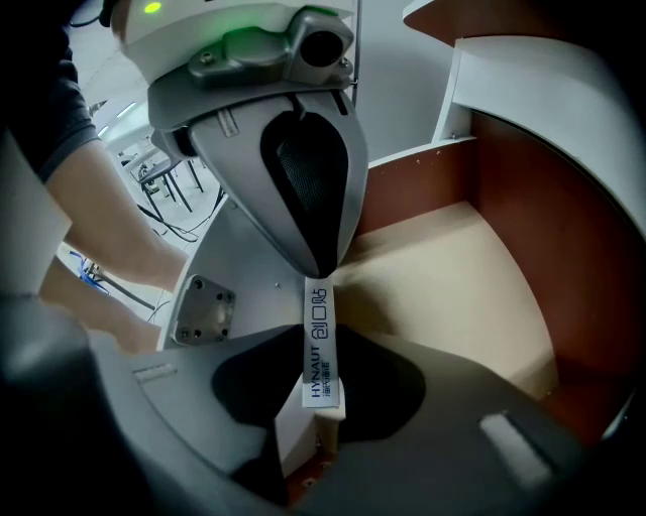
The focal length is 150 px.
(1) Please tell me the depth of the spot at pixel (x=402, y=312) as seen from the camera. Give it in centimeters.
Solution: 15.4 cm
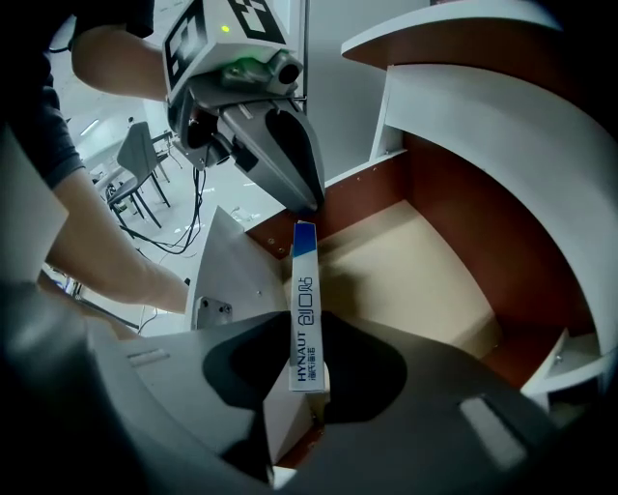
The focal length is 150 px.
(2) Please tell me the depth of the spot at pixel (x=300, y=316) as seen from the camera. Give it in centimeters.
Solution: 10.4 cm
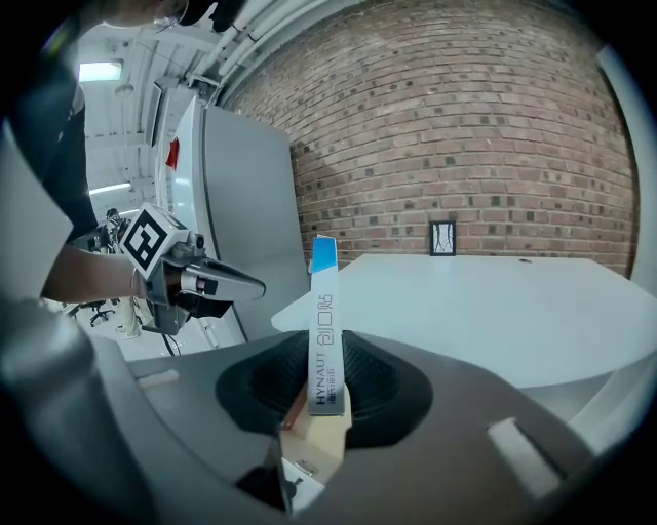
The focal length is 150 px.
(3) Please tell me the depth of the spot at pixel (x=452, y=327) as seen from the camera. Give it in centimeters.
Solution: 22.1 cm
